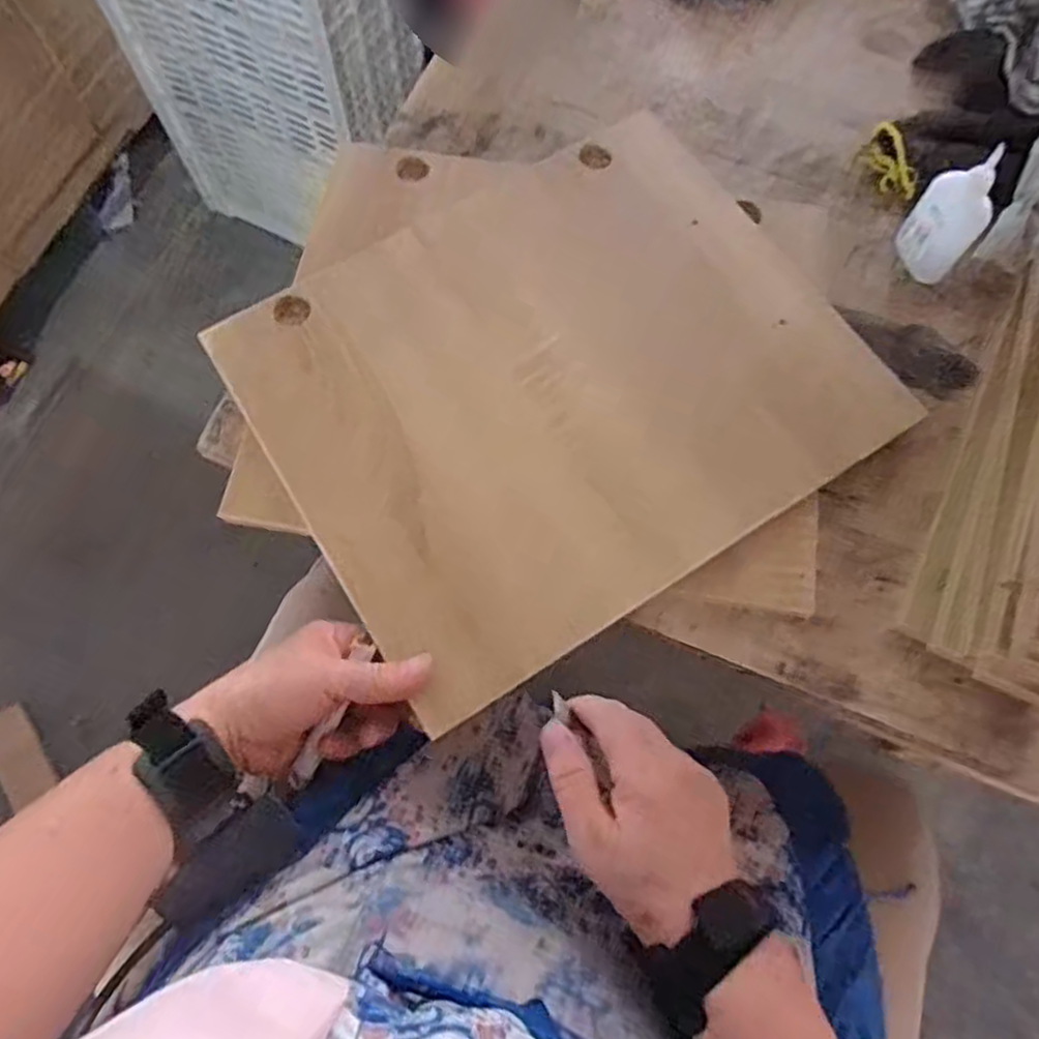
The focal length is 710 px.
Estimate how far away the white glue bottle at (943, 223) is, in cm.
47.2
